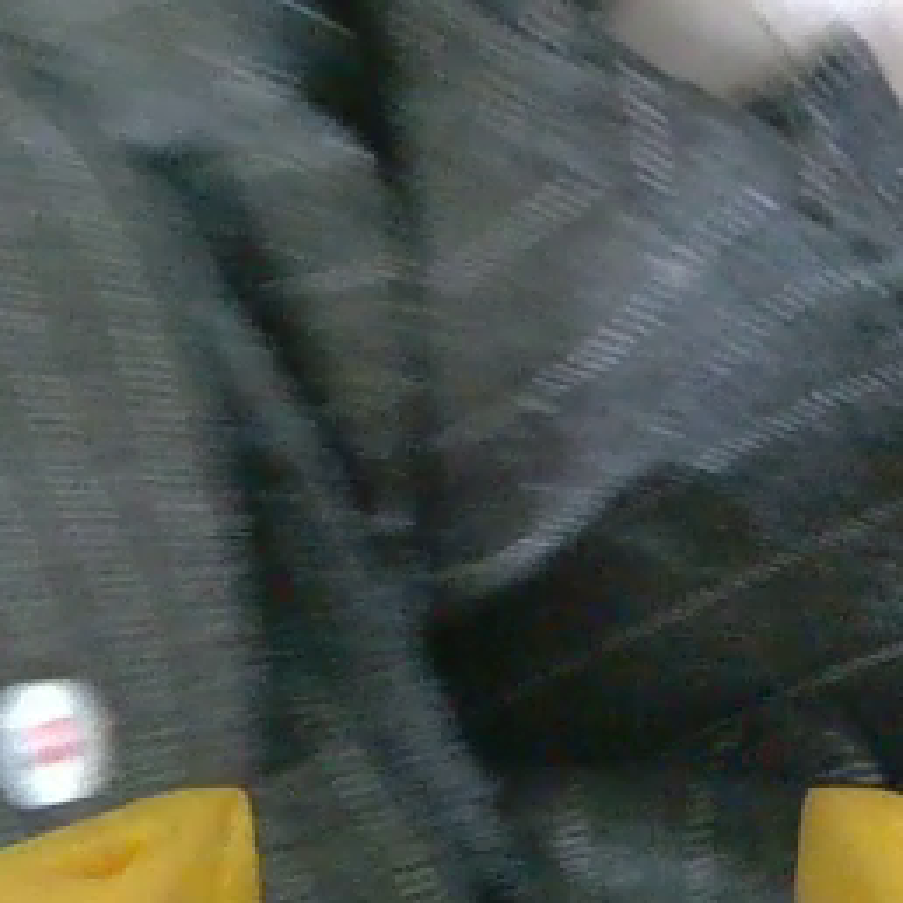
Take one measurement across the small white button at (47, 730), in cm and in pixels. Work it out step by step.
Physical size ~ 1.1 cm
Opposite edges: (41, 680), (56, 805)
Size in the image = sqrt((56 - 41)**2 + (805 - 680)**2) = 126 px
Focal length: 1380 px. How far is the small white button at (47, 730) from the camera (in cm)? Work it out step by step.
Distance = focal length * physical size / size in the image = 1380 * 1.1 / 126 = 12.0 cm
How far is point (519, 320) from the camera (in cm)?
11.5
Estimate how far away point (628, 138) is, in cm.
10.6
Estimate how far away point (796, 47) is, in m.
0.12
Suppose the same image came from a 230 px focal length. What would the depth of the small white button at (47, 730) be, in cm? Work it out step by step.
Distance = focal length * physical size / size in the image = 230 * 1.1 / 126 = 2.0 cm
